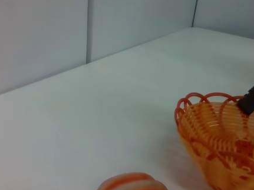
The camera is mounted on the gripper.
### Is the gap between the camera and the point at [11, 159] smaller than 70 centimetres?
yes

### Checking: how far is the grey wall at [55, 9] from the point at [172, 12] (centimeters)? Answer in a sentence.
The real-world distance between the grey wall at [55, 9] and the point at [172, 12] is approximately 35.0 centimetres.

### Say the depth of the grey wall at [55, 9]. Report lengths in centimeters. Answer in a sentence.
In this image, the depth of the grey wall at [55, 9] is roughly 49.6 centimetres.

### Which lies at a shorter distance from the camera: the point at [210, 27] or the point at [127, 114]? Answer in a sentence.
Out of the point at [210, 27] and the point at [127, 114], closest to the camera is the point at [127, 114].

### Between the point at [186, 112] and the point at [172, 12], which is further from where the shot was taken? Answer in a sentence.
Of the two, the point at [172, 12] and the point at [186, 112], the farther is the point at [172, 12].

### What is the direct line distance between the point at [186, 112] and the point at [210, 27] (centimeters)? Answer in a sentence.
The point at [186, 112] and the point at [210, 27] are 57.4 centimetres apart.

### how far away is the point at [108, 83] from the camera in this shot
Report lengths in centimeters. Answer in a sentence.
The photo places the point at [108, 83] at a depth of 52.4 centimetres.

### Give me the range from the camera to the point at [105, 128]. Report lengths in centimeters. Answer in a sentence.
The point at [105, 128] appears at a camera distance of 40.6 centimetres.

